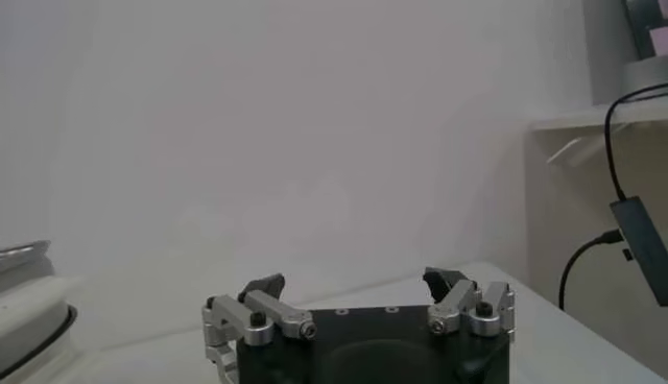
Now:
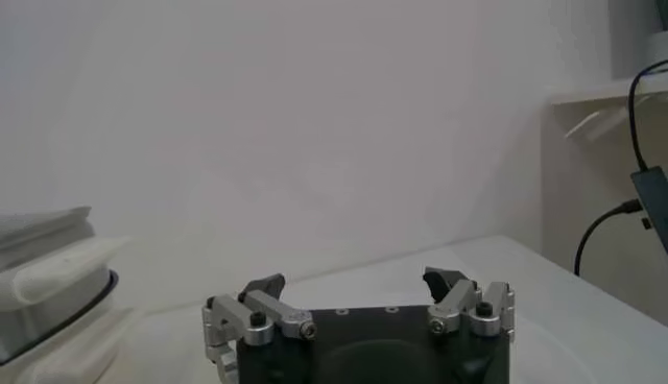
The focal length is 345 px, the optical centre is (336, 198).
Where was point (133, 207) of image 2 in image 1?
[108, 234]
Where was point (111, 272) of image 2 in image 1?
[69, 308]
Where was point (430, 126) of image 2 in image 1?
[412, 153]
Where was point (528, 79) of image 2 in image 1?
[509, 106]
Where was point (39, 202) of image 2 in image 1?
[10, 230]
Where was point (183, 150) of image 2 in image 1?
[161, 177]
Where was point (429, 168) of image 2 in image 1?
[411, 194]
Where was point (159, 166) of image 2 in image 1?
[136, 192]
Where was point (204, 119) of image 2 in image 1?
[182, 145]
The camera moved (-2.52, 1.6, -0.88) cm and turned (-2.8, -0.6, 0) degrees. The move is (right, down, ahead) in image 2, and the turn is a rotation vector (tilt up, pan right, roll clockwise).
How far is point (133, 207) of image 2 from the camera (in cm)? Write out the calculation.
Match in image 1: (108, 234)
Lens distortion: small
Corrected for the turn = (108, 234) rotated by (2.8, 0.6, 0) degrees = (114, 217)
Shift in x = 114 - 133 = -19 px
Pixels from centre = 114 - 336 = -222 px
Depth = (focal length * move right - pixels from centre * move ahead) / shift = (345 * (-2.52) - (-222) * (-0.88)) / (-19) = (-869.4 - 195.36) / (-19) = -1064.76 / (-19) = 56.0 cm
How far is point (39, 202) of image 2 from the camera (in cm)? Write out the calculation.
Match in image 1: (10, 230)
Lens distortion: small
Corrected for the turn = (10, 230) rotated by (2.8, 0.6, 0) degrees = (18, 213)
Shift in x = 18 - 39 = -21 px
Pixels from centre = 18 - 336 = -318 px
Depth = (focal length * move right - pixels from centre * move ahead) / shift = (345 * (-2.52) - (-318) * (-0.88)) / (-21) = (-869.4 - 279.84) / (-21) = -1149.24 / (-21) = 54.7 cm
